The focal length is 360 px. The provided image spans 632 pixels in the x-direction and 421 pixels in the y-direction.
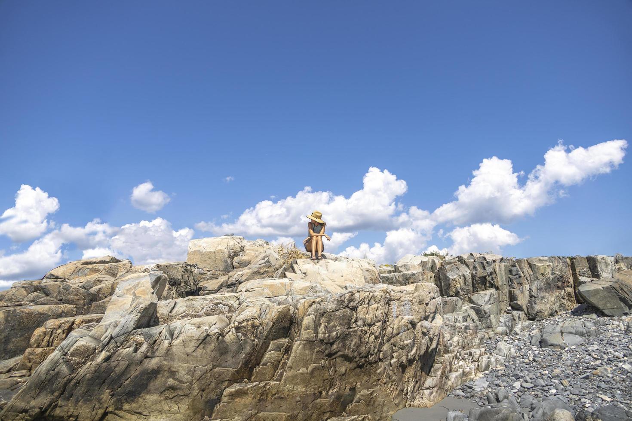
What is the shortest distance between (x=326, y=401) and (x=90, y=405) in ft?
22.1

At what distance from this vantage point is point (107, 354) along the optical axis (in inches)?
405

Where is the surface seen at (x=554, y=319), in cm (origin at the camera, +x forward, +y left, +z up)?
(2175, -1458, -669)

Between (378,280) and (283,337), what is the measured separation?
7510 millimetres

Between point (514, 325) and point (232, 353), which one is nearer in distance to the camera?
point (232, 353)

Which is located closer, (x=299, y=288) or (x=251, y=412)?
(x=251, y=412)

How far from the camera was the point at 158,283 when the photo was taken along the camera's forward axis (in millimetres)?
13500

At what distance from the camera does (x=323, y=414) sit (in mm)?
10859

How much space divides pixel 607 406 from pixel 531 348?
23.3 ft

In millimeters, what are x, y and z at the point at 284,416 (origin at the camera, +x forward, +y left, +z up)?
(10523, 922, -6086)

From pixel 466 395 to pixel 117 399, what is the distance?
11.7 m

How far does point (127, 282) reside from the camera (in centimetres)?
1281

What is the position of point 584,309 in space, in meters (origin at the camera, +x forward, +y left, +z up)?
(22.30, -16.80, -6.24)

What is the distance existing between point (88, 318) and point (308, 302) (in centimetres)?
822

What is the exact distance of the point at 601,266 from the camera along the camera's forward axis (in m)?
24.5

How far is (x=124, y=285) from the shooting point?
41.5 ft

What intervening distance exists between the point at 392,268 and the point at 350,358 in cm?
1625

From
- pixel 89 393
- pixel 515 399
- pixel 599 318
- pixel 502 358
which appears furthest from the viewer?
pixel 599 318

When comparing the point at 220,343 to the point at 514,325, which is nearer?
the point at 220,343

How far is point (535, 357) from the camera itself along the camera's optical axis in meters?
16.4

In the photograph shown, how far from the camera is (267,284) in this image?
1404 cm

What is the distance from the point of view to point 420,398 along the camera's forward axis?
12.3 meters

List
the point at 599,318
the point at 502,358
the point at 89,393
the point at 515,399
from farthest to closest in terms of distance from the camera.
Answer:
the point at 599,318 → the point at 502,358 → the point at 515,399 → the point at 89,393
